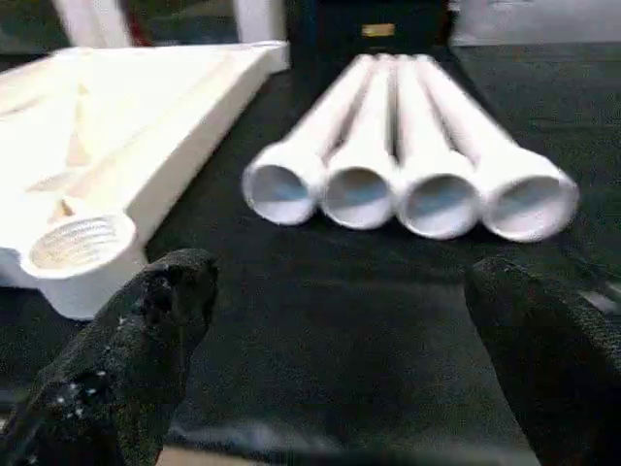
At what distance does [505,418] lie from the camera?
174mm

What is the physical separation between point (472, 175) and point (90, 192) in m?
0.28

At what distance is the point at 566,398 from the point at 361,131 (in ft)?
0.92

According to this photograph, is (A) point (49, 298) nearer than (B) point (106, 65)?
Yes

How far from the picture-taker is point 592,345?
6.5 centimetres

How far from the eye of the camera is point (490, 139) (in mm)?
302

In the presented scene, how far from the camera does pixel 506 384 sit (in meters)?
0.09

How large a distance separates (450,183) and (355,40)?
2.159 ft

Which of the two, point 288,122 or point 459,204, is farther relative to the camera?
point 288,122

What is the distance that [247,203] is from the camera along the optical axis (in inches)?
12.79

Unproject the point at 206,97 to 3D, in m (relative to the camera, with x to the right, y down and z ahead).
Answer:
(-0.117, -0.153, 0.425)

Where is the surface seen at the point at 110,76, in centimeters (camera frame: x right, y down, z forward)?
(-31.9, -25.3, 60.4)

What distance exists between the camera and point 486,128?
0.32 m

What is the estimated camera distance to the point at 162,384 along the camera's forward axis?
72 mm

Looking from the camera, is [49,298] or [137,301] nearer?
[137,301]

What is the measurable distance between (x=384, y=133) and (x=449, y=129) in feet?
0.24

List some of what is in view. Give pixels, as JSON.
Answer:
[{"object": "threaded corner socket", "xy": [78, 243]}]

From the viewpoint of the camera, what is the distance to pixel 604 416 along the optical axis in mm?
63
